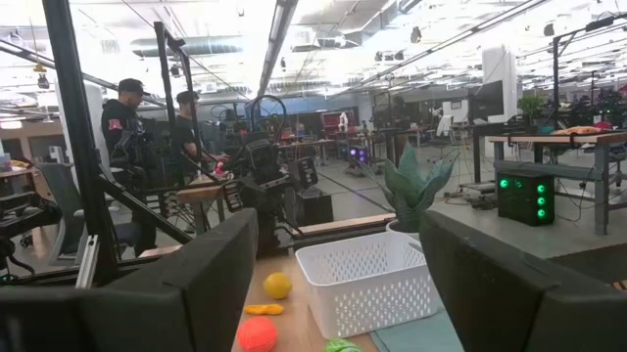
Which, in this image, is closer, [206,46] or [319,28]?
[206,46]

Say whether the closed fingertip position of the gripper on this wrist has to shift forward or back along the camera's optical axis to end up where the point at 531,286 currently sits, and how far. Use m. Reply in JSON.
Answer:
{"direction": "back", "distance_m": 0.048}

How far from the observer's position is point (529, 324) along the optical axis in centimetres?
6.2

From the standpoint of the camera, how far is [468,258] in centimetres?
8.0

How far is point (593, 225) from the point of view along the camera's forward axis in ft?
9.07

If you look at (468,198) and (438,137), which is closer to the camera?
(468,198)

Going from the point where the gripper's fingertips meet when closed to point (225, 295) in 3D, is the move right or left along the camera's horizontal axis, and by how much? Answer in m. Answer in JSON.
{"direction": "left", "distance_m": 0.031}

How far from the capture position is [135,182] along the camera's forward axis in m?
2.05

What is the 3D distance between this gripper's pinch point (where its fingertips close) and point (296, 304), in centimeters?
47.0

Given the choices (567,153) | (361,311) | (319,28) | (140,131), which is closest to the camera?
(361,311)

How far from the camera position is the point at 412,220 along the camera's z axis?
61.3cm

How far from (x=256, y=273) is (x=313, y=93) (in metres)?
4.20

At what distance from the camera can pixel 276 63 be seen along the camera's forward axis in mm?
4559

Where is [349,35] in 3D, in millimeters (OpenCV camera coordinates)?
(512, -1938, 4490)

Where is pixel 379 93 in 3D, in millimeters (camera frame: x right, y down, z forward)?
(940, -1121, 4499)

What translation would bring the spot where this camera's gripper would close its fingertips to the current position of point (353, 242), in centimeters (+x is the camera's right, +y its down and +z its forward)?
(6.0, 10.5, 45.2)

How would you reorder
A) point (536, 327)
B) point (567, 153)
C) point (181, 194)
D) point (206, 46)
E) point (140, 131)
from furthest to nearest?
point (206, 46), point (567, 153), point (140, 131), point (181, 194), point (536, 327)

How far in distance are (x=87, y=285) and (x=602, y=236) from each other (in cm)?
338.9

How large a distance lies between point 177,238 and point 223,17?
13.057 ft

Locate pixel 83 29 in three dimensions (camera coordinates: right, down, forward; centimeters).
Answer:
(-267.1, -166.6, 367.6)

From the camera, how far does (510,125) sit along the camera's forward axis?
3.42 metres

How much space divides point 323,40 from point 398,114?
1.48 metres

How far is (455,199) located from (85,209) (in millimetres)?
3942

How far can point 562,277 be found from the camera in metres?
0.06

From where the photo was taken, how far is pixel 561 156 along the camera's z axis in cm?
329.0

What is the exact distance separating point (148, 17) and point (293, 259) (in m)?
4.25

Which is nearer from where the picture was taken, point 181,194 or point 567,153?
point 181,194
